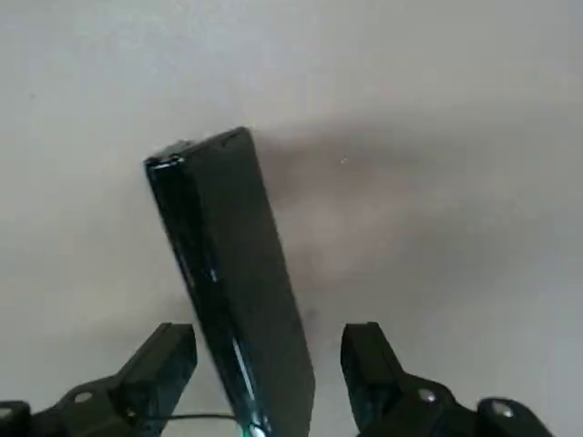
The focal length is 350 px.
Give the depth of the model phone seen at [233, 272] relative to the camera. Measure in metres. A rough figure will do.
Estimated at 0.13 m.
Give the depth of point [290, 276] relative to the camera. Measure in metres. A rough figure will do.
Estimated at 0.19 m.
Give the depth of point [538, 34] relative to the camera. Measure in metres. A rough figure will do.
Estimated at 0.15 m.
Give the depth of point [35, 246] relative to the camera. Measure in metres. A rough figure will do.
Estimated at 0.18 m.
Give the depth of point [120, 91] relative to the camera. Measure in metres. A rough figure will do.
Estimated at 0.16 m.
